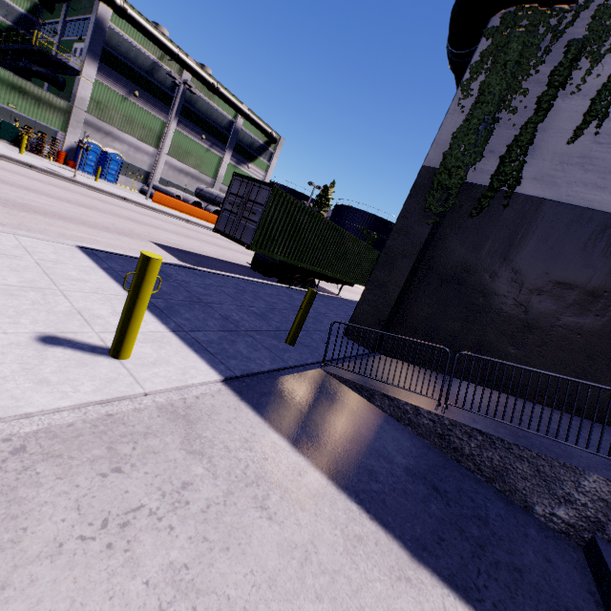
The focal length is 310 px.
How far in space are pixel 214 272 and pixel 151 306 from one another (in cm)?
460

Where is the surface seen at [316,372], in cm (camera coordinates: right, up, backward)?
(19, -118, -537)

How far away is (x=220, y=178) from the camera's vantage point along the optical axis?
1601 inches

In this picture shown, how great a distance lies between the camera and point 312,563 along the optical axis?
2094 millimetres

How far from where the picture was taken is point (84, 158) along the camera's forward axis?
90.8 feet

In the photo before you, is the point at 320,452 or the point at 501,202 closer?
the point at 320,452

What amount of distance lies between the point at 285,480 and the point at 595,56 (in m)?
10.1

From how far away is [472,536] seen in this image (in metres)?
3.02

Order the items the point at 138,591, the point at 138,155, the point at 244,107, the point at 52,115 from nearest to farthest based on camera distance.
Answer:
the point at 138,591
the point at 52,115
the point at 138,155
the point at 244,107

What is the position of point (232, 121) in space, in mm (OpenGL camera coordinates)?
(-9294, 23386, -38875)

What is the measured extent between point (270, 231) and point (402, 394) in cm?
815

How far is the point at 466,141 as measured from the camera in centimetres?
716

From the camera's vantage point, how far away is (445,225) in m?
7.91

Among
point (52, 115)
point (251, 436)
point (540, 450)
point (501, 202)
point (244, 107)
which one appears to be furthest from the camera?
point (244, 107)

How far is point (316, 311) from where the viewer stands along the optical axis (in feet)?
34.2

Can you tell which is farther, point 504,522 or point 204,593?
point 504,522

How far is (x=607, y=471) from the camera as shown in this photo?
375 centimetres

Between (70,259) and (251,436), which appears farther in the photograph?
(70,259)

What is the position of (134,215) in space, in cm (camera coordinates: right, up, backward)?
(-918, 483, -1636)

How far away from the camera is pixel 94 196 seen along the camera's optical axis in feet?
56.2

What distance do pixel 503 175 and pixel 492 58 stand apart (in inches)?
106

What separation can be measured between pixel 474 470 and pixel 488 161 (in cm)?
699

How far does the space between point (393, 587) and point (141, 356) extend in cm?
320
